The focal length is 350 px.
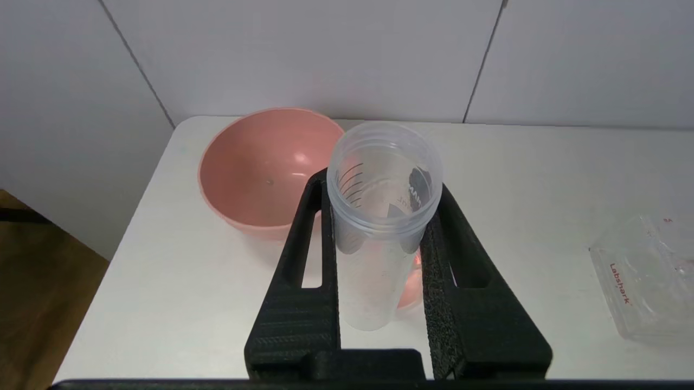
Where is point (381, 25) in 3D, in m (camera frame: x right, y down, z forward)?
(0.039, -0.172, 0.357)

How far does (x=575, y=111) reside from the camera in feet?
1.423

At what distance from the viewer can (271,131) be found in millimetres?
388

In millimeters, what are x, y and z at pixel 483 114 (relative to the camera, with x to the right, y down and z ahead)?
(181, -100, 449)

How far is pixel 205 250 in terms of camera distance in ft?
1.225

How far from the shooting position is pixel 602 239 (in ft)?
1.162

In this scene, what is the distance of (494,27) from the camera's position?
35.6cm

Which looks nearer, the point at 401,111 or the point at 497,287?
the point at 497,287

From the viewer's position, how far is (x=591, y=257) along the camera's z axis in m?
0.350

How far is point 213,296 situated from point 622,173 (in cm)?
47.8

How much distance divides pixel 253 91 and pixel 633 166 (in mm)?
467

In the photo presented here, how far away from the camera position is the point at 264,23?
0.361m

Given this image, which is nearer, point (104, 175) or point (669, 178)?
point (669, 178)

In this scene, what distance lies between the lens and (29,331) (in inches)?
41.79

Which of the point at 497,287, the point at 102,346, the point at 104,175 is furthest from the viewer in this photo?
the point at 104,175

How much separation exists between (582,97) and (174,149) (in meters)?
0.511
